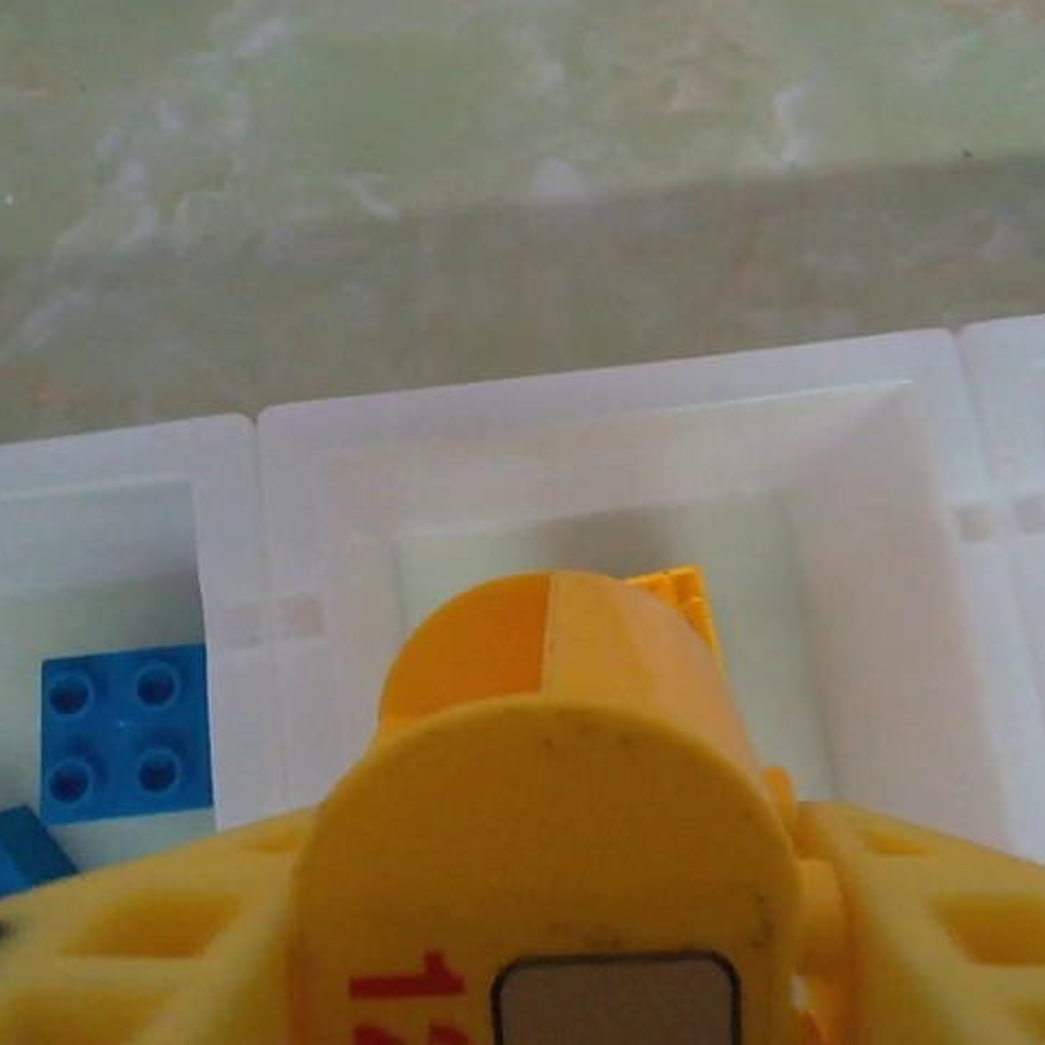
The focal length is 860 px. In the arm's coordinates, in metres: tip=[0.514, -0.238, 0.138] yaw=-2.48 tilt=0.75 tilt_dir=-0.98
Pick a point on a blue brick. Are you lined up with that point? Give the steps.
Blue brick: pixel (125, 717)
Where the gripper would land if it went straight down: (582, 789)
Offset right in the picture ≈ -0.083 m
Offset up in the picture ≈ 0.008 m
Picture right, in the arm's axes = (cos(yaw), sin(yaw)) = (cos(-2.48), sin(-2.48)) = (-0.789, -0.614)
Picture up, in the arm's axes = (-sin(yaw), cos(yaw)) = (0.614, -0.789)
Move = offset right * picture right + offset up * picture up = -0.083 * (-0.789, -0.614) + 0.008 * (0.614, -0.789) = (0.070, 0.045) m
Target = tip + move = (0.514, -0.238) + (0.070, 0.045) = (0.584, -0.193) m
Distance to move = sqrt(0.070^2 + 0.045^2) = 0.083 m
Lined up (within 0.02 m)? 0.083 >= 0.02, so no
